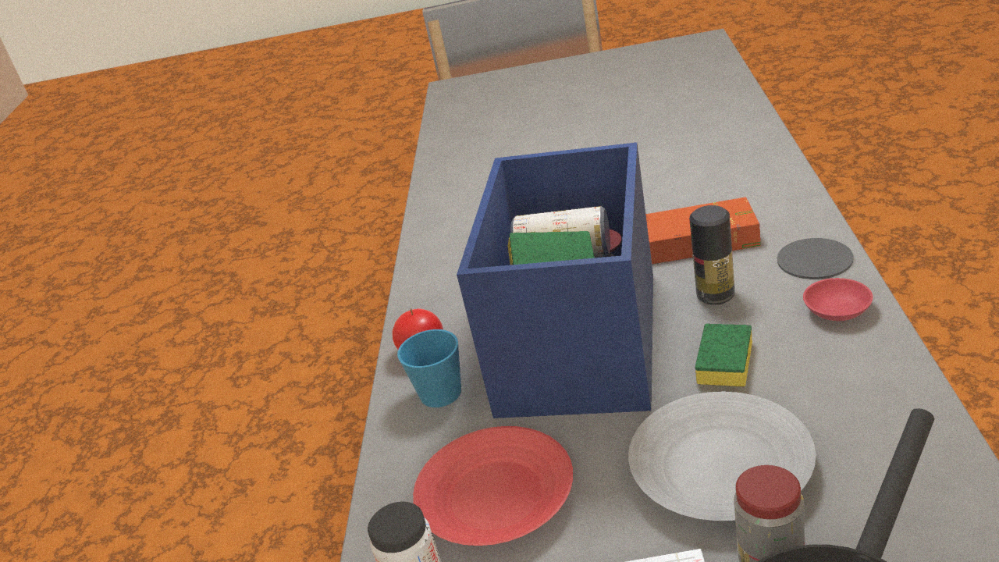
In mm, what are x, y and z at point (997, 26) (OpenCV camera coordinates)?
(1940, -994, 3659)

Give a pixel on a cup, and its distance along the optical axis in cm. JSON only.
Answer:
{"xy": [435, 377], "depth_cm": 119.8}

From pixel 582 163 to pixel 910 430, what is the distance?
0.58 m

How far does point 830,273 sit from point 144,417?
192.8 centimetres

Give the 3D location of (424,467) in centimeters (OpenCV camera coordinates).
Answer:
(-8.8, 22.0, 110.7)

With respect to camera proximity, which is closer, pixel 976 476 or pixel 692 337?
pixel 976 476

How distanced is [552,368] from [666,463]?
175mm

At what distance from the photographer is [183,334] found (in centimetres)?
287.7

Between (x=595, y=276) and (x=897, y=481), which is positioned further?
(x=595, y=276)

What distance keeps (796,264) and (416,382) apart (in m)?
0.57

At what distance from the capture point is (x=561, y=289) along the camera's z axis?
107.0 centimetres

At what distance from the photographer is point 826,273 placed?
1313 mm

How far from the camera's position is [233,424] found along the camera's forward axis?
2.45 meters

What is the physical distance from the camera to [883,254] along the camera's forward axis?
8.307ft

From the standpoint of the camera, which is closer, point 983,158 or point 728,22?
point 983,158

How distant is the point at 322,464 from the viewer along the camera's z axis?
224.9cm

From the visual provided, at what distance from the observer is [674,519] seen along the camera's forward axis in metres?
1.00

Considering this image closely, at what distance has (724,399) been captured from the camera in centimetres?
111.2

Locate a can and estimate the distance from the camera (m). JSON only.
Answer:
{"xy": [712, 254], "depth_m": 1.259}
